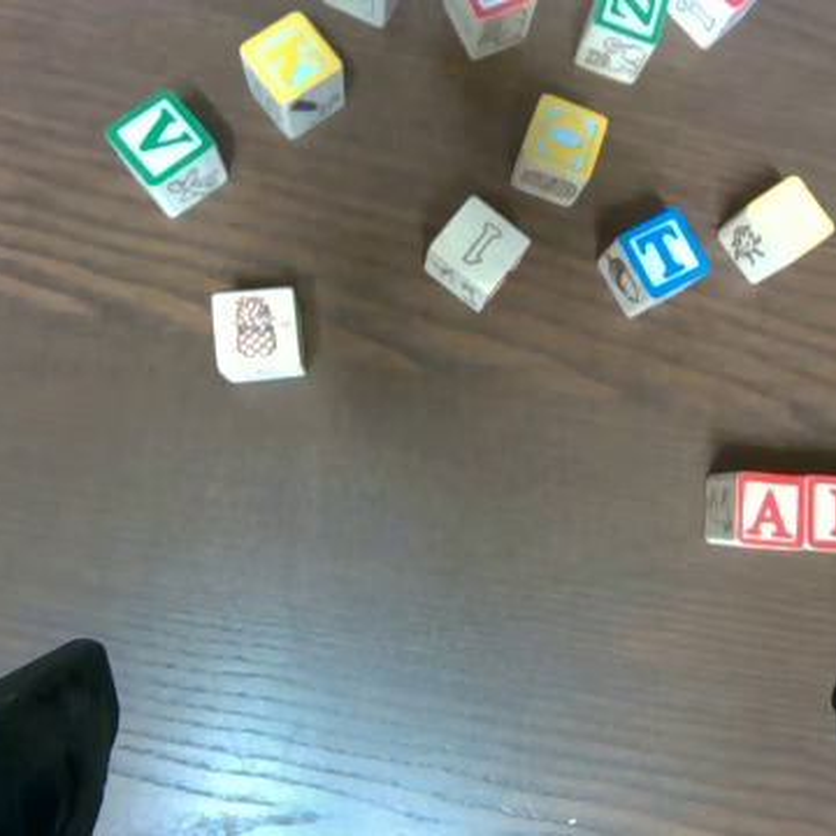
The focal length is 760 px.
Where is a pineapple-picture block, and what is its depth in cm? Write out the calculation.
Pixel: (256, 314)
Opposite edges: (253, 291), (261, 379)
Size in the image = √((261 - 253)² + (379 - 291)²) = 88 px
Real size ≈ 3.3 cm
Depth = focal length · real size / size in the image = 760 · 3.3 / 88 = 28.5 cm
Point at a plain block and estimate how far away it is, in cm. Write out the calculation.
Pixel: (781, 224)
Opposite edges: (755, 203), (796, 259)
Size in the image = √((796 - 755)² + (259 - 203)²) = 69 px
Real size ≈ 2.9 cm
Depth = focal length · real size / size in the image = 760 · 2.9 / 69 = 31.9 cm
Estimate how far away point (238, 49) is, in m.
0.326
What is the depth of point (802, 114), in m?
0.359
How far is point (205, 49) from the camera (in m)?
0.324
